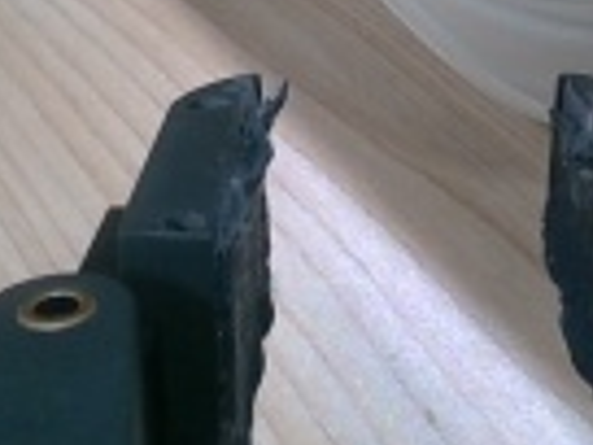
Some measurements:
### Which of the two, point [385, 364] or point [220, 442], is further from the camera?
Point [385, 364].

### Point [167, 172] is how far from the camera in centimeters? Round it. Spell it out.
Eight centimetres.

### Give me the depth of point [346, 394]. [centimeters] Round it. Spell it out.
Sixteen centimetres.

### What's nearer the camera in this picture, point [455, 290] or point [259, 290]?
Point [259, 290].

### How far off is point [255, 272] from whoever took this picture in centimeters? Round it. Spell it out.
Nine centimetres.

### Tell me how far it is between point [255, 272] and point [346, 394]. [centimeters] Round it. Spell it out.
Eight centimetres.

